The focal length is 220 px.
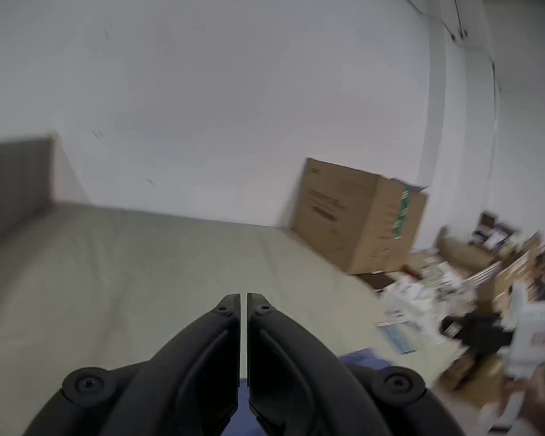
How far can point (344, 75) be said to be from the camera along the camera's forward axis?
132.2 cm

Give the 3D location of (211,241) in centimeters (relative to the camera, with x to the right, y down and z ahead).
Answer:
(-29.5, 11.9, 104.0)

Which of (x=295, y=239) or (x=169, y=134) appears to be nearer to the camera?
(x=169, y=134)

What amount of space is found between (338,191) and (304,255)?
383 mm

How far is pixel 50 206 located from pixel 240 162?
3.751 ft

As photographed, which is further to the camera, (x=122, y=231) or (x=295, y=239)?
(x=295, y=239)

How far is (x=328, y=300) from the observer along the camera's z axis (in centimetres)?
77.5

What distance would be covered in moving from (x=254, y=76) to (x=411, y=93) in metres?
1.623

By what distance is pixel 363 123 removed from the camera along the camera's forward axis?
4.943 feet

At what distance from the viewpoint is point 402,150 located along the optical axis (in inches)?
70.39

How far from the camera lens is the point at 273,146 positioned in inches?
50.56

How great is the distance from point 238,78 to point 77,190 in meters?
1.108

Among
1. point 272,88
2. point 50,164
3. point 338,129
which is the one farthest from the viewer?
point 338,129

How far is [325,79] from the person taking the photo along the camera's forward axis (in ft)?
4.195

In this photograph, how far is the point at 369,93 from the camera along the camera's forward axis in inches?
57.19

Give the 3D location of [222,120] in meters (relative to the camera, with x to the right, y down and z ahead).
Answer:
(-0.267, -0.539, 1.107)

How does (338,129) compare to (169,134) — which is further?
(338,129)

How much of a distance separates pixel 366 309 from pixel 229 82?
1277 millimetres

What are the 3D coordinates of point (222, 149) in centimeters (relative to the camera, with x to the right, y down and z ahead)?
(-27.5, -38.4, 116.1)

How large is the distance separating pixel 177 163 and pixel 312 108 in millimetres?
912

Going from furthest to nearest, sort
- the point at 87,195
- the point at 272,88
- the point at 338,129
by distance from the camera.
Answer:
the point at 338,129
the point at 272,88
the point at 87,195

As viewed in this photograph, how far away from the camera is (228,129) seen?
44.86 inches

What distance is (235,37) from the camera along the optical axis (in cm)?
96.5
